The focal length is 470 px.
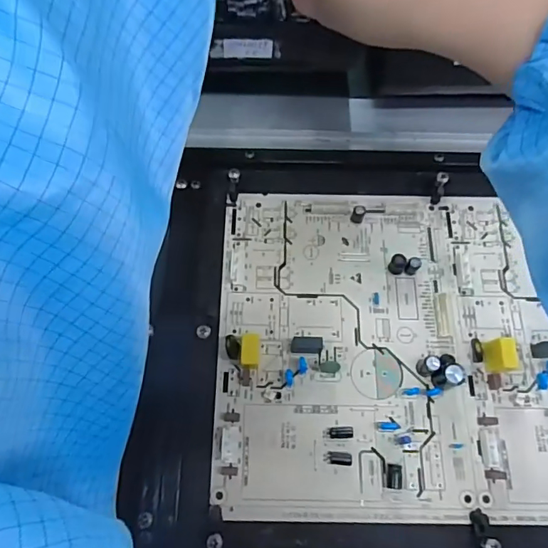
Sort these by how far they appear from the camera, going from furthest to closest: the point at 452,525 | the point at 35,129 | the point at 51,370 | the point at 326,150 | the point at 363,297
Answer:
the point at 326,150 > the point at 363,297 > the point at 452,525 > the point at 51,370 > the point at 35,129

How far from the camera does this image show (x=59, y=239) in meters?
0.126

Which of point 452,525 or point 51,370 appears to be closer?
point 51,370

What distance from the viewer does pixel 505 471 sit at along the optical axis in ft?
0.867

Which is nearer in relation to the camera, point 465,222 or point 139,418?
point 139,418

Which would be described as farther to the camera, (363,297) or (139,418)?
(363,297)

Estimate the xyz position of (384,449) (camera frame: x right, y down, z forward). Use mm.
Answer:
(63, 100, 270)

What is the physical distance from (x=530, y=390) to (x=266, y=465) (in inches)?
6.34

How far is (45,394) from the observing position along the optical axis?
15.1 cm

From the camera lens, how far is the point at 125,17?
155 millimetres

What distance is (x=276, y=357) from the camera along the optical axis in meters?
0.289

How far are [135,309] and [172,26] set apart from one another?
0.098 m

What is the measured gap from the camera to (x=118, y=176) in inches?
5.33

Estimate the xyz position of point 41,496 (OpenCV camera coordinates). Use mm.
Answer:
(-54, 52, 111)

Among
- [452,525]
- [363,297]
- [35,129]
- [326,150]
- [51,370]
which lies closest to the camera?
[35,129]

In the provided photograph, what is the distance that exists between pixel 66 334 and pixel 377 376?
0.192m

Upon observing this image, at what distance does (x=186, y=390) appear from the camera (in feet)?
0.910

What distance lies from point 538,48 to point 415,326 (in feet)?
0.568

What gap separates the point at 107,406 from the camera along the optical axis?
0.557 ft

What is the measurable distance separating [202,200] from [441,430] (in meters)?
0.207

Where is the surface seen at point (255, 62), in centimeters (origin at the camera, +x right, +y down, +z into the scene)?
(-1.2, -13.9, 31.1)

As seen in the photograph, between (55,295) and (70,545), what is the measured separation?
66 mm

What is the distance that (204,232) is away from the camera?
31.7 centimetres
